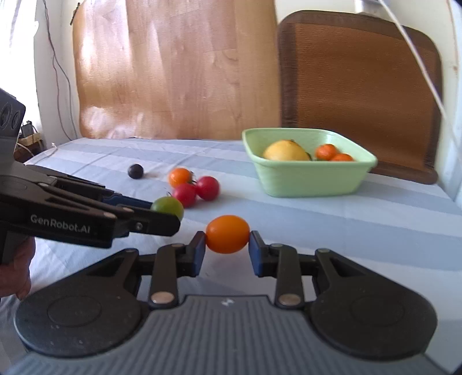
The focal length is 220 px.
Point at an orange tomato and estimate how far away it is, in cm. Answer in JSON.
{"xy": [228, 232], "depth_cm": 13.6}
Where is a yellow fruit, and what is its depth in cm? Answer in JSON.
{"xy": [284, 150], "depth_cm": 25.2}
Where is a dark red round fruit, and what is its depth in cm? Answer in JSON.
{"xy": [207, 186], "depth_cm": 24.9}
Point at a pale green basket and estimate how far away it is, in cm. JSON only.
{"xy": [281, 178], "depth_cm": 24.0}
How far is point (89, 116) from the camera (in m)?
0.667
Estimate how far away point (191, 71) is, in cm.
46.7
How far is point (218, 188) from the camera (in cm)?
25.6
